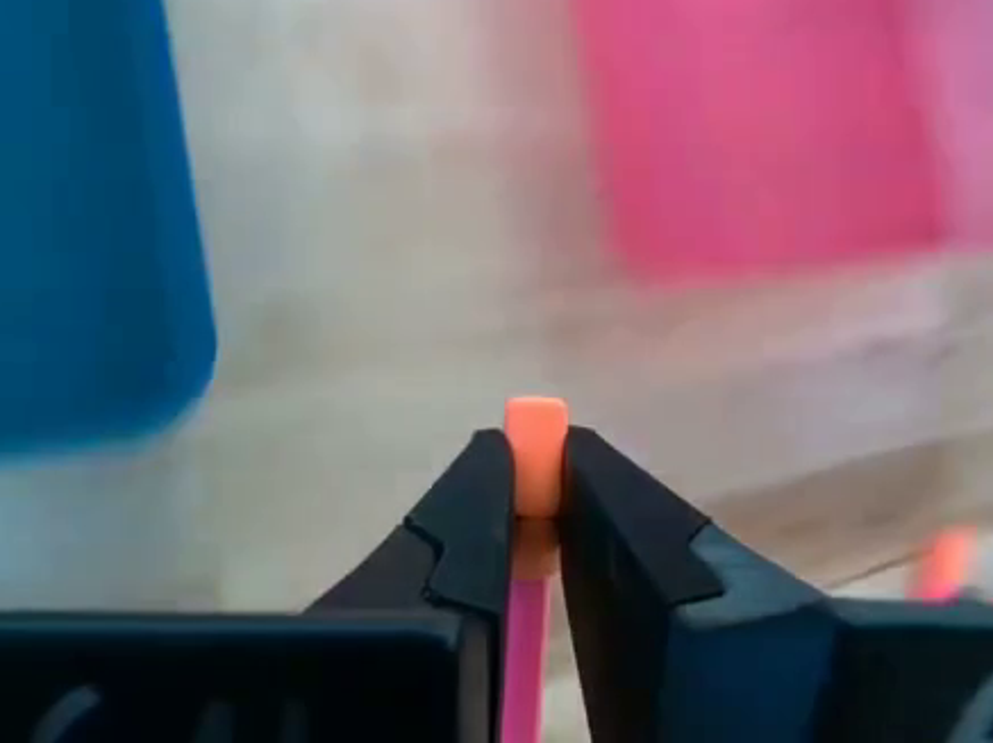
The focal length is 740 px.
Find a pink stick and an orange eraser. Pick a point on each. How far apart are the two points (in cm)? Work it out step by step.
Pink stick: at (526, 644), depth ≈ 10.8 cm
Orange eraser: at (537, 414), depth ≈ 10.5 cm
Offset across the image ≈ 3.4 cm
Depth offset = 10.8 - 10.5 = 0.3 cm
Straight-line distance = √(offset across the image² + depth offset²) = √(3.4² + 0.3²) = 3.4 cm
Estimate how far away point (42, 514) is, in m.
0.199
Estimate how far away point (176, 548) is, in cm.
20.9
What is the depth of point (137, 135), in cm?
21.8
